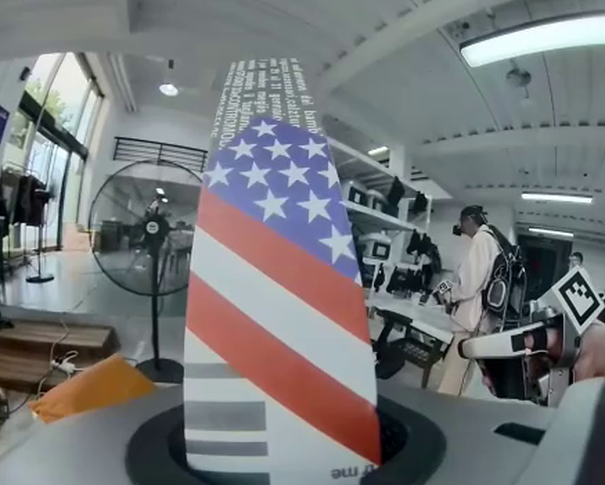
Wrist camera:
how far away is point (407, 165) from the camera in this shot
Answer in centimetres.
274.2 centimetres
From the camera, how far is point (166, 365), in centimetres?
121.1 centimetres
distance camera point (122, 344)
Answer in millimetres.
1296 millimetres
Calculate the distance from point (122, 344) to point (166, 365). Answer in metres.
0.548 metres
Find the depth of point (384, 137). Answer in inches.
101.8 inches
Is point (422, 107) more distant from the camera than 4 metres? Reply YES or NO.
NO
